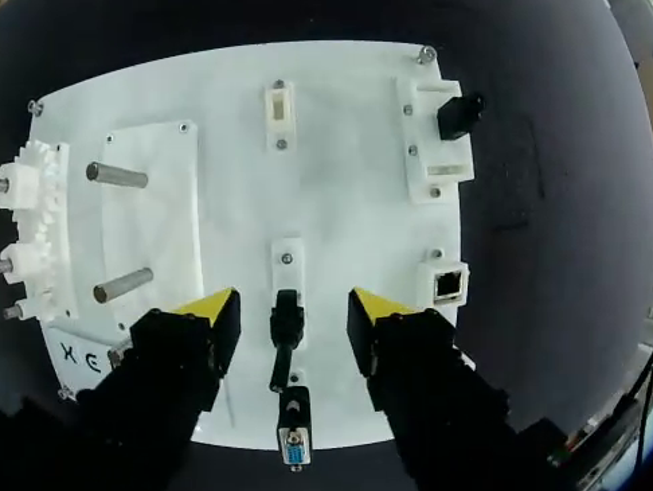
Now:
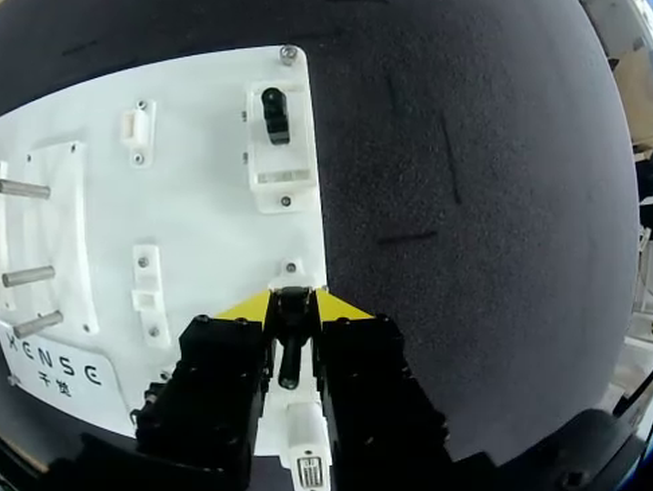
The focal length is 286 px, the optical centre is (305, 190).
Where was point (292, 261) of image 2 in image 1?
[437, 248]
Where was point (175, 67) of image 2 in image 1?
[308, 51]
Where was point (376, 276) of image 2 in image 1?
[489, 257]
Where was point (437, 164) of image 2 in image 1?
[529, 162]
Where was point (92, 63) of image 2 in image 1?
[186, 37]
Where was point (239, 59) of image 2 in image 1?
[376, 52]
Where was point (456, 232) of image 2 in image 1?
[540, 219]
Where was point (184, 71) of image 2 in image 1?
[320, 57]
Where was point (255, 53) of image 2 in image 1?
[391, 47]
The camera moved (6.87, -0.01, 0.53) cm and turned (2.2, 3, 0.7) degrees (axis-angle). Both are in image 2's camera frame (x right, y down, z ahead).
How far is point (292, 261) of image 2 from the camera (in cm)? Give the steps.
Same point in image 1: (437, 248)
Lens distortion: too large to triangulate
Depth ~ 13.5 cm
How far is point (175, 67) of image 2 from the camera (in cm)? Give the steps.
Same point in image 1: (308, 51)
Lens distortion: too large to triangulate
Depth ~ 14.3 cm
